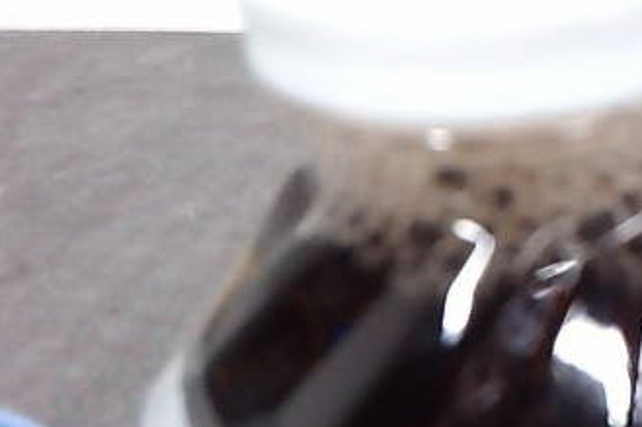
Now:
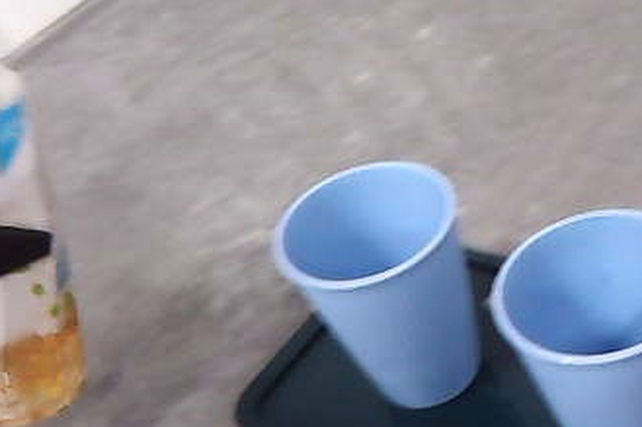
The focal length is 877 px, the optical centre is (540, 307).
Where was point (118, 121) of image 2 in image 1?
out of view
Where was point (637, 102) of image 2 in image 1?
[211, 237]
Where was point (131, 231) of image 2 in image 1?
out of view
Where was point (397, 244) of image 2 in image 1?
out of view
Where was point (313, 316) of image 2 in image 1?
out of view
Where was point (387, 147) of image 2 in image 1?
out of view
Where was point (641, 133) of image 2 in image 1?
[210, 279]
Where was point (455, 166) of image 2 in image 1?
out of view
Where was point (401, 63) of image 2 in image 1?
out of view
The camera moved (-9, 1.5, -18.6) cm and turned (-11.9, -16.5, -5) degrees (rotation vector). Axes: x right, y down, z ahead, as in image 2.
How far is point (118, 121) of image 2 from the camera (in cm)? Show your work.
Match in image 1: out of view, so can't triangulate
Depth by eye ≈ 71.3 cm
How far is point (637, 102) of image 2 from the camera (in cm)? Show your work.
Match in image 1: (211, 237)
Lens distortion: small
Corrected for the turn = (211, 237) rotated by (11.9, 16.5, 5) degrees = (486, 40)
Parallax in x = 486 - 637 = -151 px
Pixels from centre = 486 - 540 = -54 px
Depth = (focal length * move right - pixels from centre * move ahead) / parallax = (877 * (-9) - (-54) * (-18.6)) / (-151) = (-7893 - 1004.4) / (-151) = -8897.4 / (-151) = 58.9 cm
